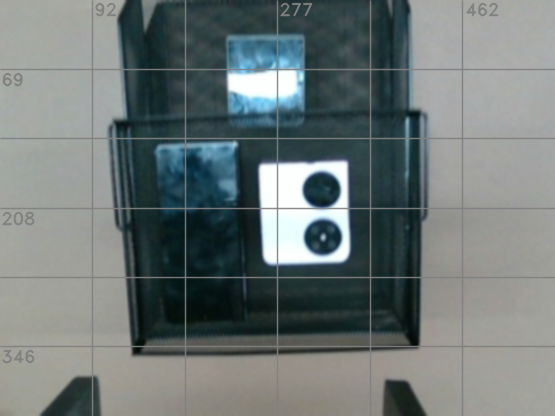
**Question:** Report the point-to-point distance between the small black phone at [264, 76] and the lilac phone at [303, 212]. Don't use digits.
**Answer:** fourteen centimetres

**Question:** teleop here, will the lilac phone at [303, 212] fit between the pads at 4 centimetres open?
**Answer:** no

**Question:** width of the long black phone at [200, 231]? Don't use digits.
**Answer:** seven centimetres

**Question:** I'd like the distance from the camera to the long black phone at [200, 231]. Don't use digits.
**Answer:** forty-two centimetres

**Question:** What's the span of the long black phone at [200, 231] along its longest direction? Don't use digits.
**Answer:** sixteen centimetres

